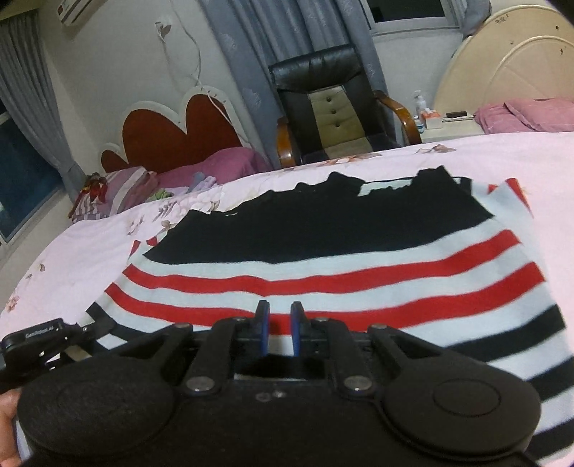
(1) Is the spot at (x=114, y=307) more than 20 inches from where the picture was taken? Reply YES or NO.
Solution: NO
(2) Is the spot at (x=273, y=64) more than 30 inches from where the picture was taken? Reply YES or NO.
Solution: YES
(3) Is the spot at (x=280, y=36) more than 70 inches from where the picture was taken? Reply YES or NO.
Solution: NO
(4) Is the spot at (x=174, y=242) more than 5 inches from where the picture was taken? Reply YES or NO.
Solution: YES
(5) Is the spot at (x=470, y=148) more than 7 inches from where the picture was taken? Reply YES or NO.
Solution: YES
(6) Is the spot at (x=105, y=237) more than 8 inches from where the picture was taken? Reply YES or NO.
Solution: YES
